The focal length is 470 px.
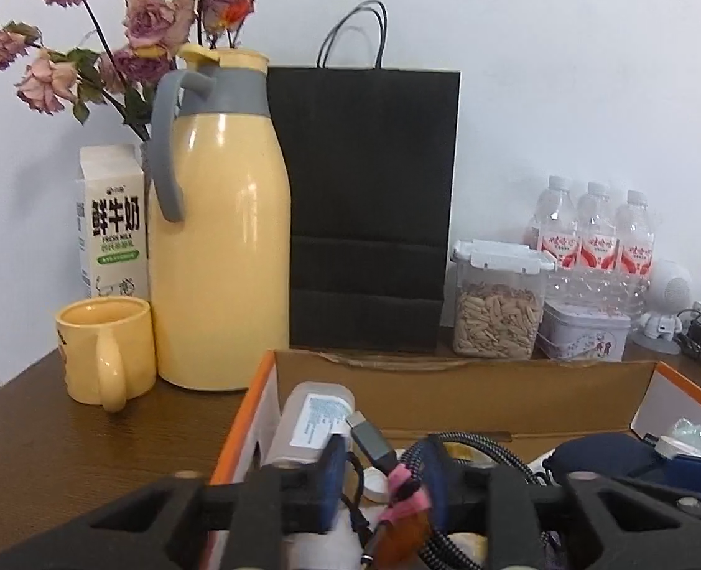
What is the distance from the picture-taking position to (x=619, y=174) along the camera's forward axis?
0.594m

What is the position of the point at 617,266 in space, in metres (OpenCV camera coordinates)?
(0.371, -0.034, 0.575)

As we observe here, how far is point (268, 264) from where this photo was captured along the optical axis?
42.2 centimetres

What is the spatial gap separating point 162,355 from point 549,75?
0.606m

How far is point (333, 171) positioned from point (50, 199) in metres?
0.493

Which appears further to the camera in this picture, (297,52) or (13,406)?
(297,52)

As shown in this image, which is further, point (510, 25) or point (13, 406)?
point (510, 25)

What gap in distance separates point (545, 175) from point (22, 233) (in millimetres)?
846

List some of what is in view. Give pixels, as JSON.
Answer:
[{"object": "braided cable", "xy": [497, 452]}]

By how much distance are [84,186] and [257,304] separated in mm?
247

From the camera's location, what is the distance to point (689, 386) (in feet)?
0.953

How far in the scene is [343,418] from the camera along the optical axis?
0.257m

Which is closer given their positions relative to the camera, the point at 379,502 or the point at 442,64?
the point at 379,502

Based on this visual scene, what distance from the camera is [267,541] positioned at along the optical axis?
66mm

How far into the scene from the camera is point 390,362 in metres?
0.339

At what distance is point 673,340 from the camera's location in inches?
23.48

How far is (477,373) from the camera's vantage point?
0.340 m

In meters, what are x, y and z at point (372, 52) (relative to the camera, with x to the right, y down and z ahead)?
(0.024, -0.317, 0.577)
